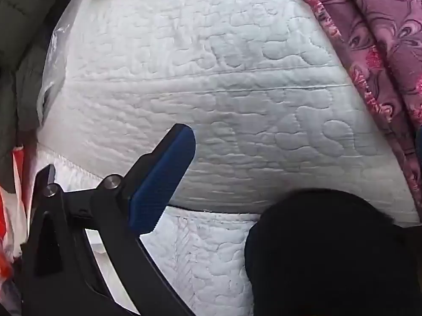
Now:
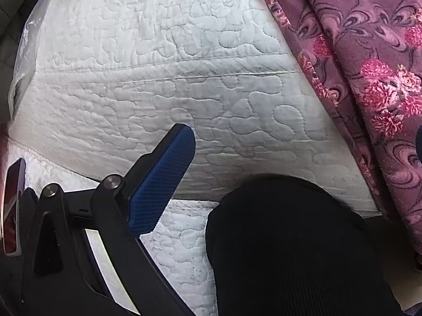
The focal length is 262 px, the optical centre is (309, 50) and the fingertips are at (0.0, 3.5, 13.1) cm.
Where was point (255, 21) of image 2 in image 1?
[301, 30]
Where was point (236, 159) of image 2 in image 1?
[281, 173]
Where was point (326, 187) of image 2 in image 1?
[371, 200]
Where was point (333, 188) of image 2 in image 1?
[378, 201]
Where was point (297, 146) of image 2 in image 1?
[346, 161]
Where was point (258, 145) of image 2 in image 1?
[305, 161]
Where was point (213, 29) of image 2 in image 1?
[256, 40]
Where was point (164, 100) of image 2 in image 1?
[204, 114]
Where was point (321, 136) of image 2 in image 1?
[372, 151]
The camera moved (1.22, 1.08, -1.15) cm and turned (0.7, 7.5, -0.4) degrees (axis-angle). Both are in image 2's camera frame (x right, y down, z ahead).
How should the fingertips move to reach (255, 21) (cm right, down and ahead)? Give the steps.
In image 1: (301, 30)
Lens distortion: small
With the camera's turn undone = (301, 30) rotated by (-0.7, -7.5, 0.4) degrees = (266, 33)
Shift in y = 33 - 21 = 12 px
Pixels from centre = 33 - 50 = -17 px
Depth = (focal length × move down - pixels from centre × move ahead) / shift = (262 × 1.08 - (-17) × (-1.15)) / 12 = (282.96 - 19.55) / 12 = 263.41 / 12 = 22.0 cm
Right of the camera = (x - centre x) × depth / focal length = (255 - 309) × 22.0 / 262 = -4.5 cm
Down from the camera = (y - centre y) × depth / focal length = (21 - 50) × 22.0 / 262 = -2.4 cm
Offset = (right, down, depth) - fingertips = (-4.5, -2.4, 22.0) - (0.0, 3.5, 13.1) = (-4.5, -5.9, 8.9) cm
Would the fingertips close on that exact spot? no
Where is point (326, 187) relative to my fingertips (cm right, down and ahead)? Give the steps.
In image 1: (371, 200)
Lens distortion: too large to triangulate
Depth ≈ 19.0 cm
Right of the camera ≈ 1.4 cm
Down from the camera ≈ 11.0 cm
Offset = (right, down, depth) - fingertips = (1.4, 11.0, 19.0) - (0.0, 3.5, 13.1) = (1.4, 7.5, 5.9) cm
Would the fingertips close on that exact spot? no
